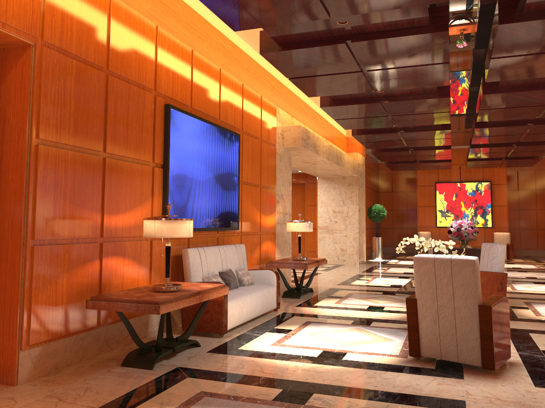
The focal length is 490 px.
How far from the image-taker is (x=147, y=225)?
4404 mm

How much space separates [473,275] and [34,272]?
351 centimetres

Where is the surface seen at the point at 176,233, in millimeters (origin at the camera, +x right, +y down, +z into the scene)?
(-847, 257, 4372)

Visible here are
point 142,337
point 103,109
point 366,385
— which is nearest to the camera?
point 366,385

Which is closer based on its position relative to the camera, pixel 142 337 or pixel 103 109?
pixel 103 109

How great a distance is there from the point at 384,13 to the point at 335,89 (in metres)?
2.52

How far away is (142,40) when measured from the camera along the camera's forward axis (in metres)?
5.15

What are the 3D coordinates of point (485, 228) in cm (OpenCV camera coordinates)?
(795, 90, 1831)

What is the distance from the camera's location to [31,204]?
384cm

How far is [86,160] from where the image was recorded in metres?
4.37

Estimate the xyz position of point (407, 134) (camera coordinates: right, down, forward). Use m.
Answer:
(3.09, -1.59, 11.13)

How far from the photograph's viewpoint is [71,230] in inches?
166

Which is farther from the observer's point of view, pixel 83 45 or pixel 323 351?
pixel 323 351

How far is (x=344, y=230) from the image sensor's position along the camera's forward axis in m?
15.4

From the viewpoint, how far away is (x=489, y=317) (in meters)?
4.01

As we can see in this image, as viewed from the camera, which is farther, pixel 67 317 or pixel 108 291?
pixel 108 291

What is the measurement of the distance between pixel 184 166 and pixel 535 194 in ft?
59.4

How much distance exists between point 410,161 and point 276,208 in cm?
865

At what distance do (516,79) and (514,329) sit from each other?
367 cm

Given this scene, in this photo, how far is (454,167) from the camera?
1875 centimetres

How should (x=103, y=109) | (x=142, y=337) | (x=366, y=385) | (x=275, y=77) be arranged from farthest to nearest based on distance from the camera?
(x=275, y=77) → (x=142, y=337) → (x=103, y=109) → (x=366, y=385)

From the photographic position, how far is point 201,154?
6.27 meters

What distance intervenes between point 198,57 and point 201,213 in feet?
6.66
